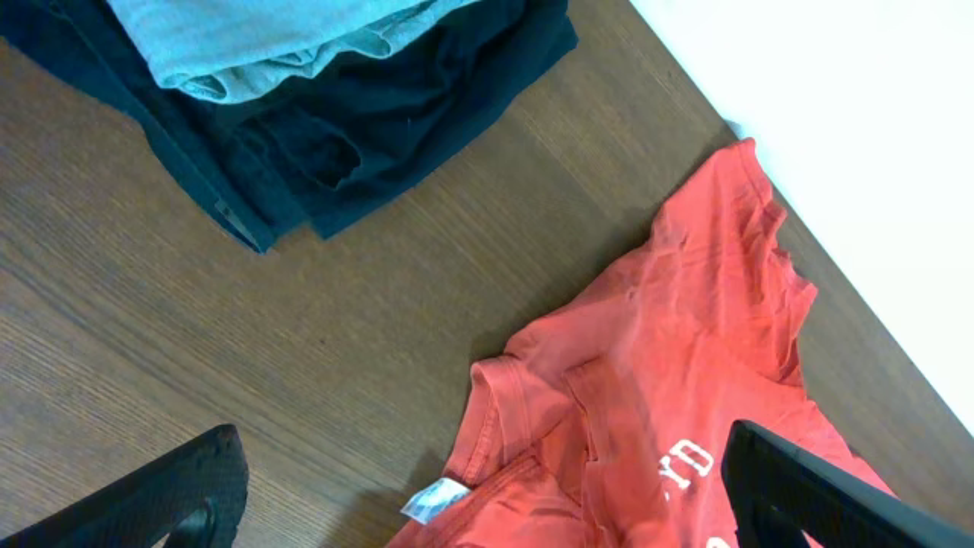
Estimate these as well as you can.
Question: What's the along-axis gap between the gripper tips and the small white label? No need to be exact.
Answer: 0.15 metres or so.

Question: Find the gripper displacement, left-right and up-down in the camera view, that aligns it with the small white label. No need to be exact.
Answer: 0.04 metres to the left and 0.20 metres down, then it's aligned.

